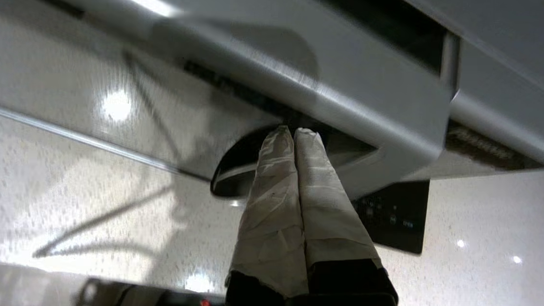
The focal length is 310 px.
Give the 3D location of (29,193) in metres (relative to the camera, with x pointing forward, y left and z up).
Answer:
(0.289, 0.232, -0.038)

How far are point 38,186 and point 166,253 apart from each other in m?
0.141

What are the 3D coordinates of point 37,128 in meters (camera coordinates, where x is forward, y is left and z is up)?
(0.300, 0.231, 0.024)

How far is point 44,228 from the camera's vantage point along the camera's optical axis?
0.290 meters

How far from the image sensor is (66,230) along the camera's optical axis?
29.7cm

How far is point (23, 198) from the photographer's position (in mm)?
286

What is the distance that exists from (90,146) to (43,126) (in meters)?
0.047

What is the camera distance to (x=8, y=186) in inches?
11.13

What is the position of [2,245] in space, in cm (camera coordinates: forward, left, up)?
(27.2, 24.3, -8.4)

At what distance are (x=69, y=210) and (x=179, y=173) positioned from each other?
0.113m

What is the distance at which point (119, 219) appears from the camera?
0.320 meters

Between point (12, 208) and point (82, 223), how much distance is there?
6.0cm

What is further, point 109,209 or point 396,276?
point 396,276

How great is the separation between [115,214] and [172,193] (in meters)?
0.060

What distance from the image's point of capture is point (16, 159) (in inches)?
11.37

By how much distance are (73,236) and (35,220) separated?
0.036 meters

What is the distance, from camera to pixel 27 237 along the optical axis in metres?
0.282

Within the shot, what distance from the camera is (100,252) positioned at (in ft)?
1.007

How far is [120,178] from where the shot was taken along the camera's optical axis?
325 mm
